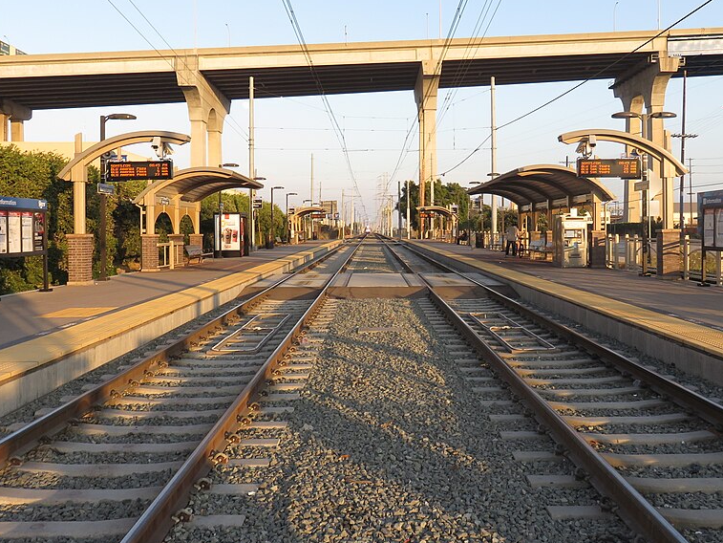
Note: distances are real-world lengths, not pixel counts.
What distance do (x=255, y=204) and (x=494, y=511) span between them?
4852 cm

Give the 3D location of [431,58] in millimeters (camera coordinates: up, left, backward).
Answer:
(18101, -5945, -57520)

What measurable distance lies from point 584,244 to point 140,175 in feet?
53.3

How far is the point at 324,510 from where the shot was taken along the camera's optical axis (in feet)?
14.4

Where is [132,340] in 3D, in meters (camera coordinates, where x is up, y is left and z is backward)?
(-1.03, 3.45, -10.54)

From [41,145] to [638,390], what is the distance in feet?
213

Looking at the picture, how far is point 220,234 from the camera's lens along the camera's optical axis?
36.3m

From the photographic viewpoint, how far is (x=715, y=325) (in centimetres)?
1028

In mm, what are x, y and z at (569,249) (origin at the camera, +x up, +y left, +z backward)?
(873, -8042, -26143)

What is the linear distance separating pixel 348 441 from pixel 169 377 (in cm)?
341

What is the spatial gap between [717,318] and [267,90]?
58620mm

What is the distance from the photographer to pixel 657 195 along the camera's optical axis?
48.6 metres

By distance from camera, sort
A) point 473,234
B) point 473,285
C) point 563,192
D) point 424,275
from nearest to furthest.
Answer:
point 473,285 < point 424,275 < point 563,192 < point 473,234

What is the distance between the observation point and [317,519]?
4232 millimetres

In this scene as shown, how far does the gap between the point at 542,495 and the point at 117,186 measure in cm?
2685

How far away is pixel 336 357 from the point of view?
9433 millimetres

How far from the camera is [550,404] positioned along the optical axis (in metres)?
6.70

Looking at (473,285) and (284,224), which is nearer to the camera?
(473,285)

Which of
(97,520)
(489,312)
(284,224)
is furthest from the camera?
(284,224)

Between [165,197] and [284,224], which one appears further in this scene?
[284,224]

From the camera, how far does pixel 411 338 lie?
10924 mm

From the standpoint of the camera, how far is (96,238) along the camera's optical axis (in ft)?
89.9

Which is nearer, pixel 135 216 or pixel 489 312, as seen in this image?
pixel 489 312
